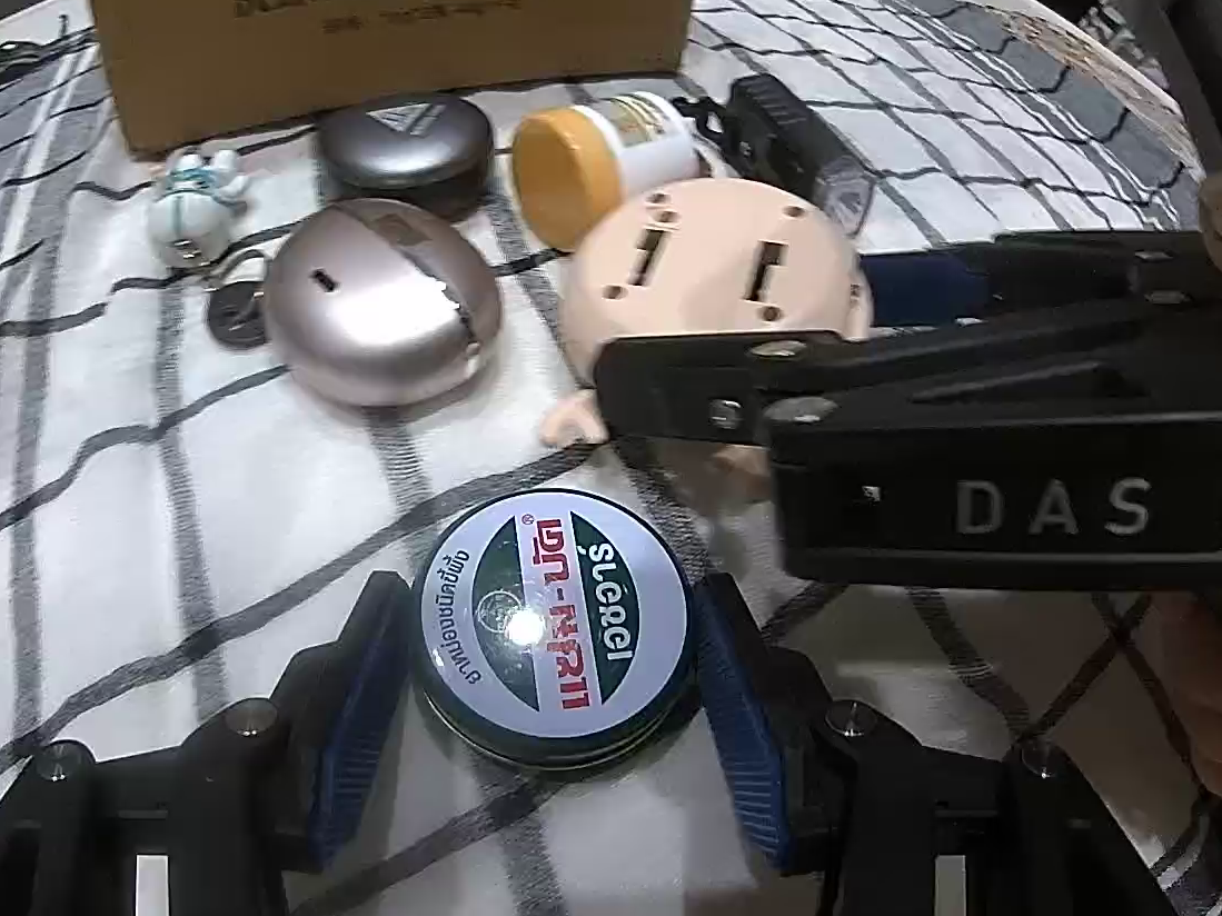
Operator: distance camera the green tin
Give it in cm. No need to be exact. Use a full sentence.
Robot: The green tin appears at a camera distance of 10 cm.
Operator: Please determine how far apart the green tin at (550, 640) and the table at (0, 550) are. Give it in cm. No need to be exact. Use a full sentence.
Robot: Going straight from the green tin to the table covers 13 cm.
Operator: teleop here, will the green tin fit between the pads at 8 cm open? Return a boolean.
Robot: true
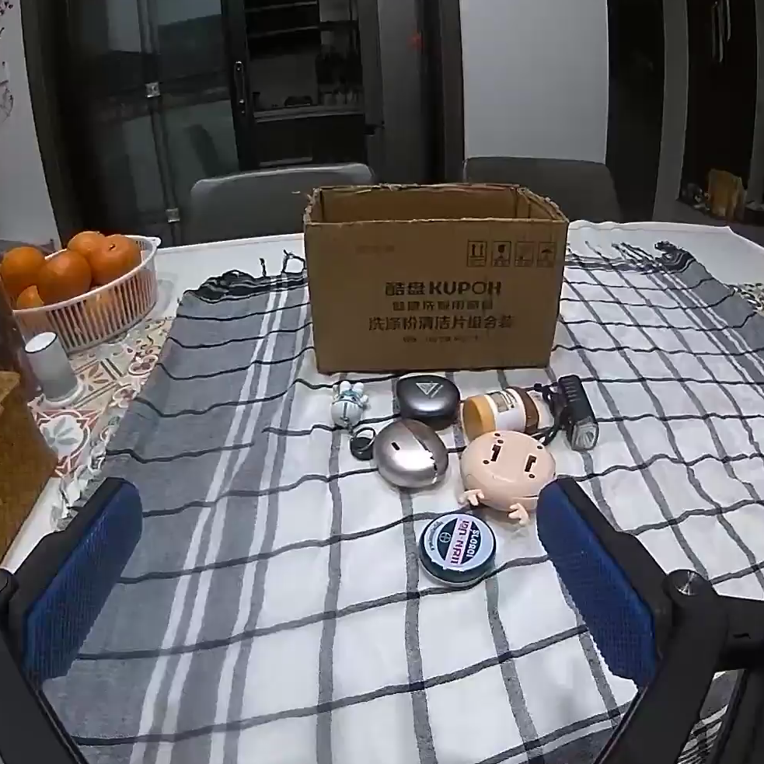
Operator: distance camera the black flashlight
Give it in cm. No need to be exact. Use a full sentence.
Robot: The black flashlight appears at a camera distance of 35 cm.
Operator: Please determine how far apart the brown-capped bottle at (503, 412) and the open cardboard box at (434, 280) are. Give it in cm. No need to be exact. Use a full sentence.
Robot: Going straight from the brown-capped bottle to the open cardboard box covers 13 cm.
